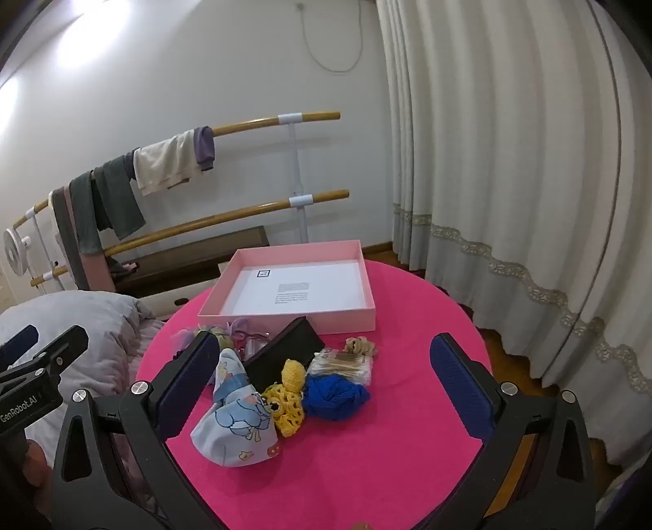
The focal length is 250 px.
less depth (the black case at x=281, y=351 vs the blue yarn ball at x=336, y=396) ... the blue yarn ball
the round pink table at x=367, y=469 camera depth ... 19.4 cm
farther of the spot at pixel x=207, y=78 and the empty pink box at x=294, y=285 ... the spot at pixel x=207, y=78
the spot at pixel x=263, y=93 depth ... 124.9 cm
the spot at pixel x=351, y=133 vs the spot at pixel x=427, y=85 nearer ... the spot at pixel x=427, y=85
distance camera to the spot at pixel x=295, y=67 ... 121.6 cm
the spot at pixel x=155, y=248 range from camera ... 147.9 cm
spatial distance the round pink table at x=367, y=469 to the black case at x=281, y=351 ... 18.1 cm
